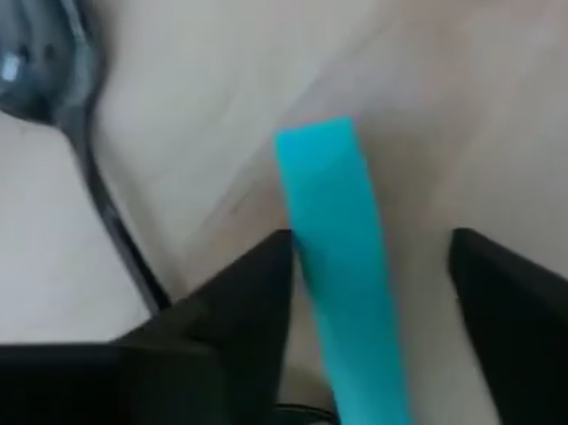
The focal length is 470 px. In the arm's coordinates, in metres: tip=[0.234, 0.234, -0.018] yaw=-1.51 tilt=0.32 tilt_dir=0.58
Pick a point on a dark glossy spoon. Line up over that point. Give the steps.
Dark glossy spoon: pixel (16, 43)
Where the gripper would land: (373, 251)
Error right in the picture ≈ -0.071 m
Error up in the picture ≈ 0.046 m
Picture right, in the arm's axes = (cos(yaw), sin(yaw)) = (cos(-1.51), sin(-1.51)) = (0.061, -0.998)
Picture up, in the arm's axes = (-sin(yaw), cos(yaw)) = (0.998, 0.061)
Move = error right * picture right + error up * picture up = -0.071 * (0.061, -0.998) + 0.046 * (0.998, 0.061) = (0.042, 0.074) m
New position = tip + move = (0.234, 0.234) + (0.042, 0.074) = (0.276, 0.308) m
Distance to move = sqrt(0.042^2 + 0.074^2) = 0.085 m
Lined up before the move (within 0.02 m)? 0.085 >= 0.02, so no
